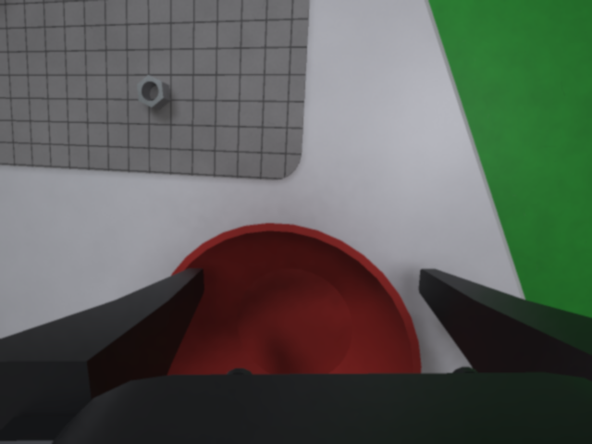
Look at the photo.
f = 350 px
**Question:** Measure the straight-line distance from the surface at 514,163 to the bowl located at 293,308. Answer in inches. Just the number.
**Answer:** 31.1

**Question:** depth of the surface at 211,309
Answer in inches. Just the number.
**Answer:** 6.6

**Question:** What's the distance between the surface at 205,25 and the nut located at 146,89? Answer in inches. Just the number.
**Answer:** 1.6

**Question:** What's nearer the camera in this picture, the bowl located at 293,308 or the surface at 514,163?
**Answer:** bowl located at 293,308

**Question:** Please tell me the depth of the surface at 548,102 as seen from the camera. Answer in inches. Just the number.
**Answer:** 29.4

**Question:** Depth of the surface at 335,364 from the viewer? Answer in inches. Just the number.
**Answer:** 6.6

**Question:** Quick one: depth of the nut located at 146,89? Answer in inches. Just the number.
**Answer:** 6.6

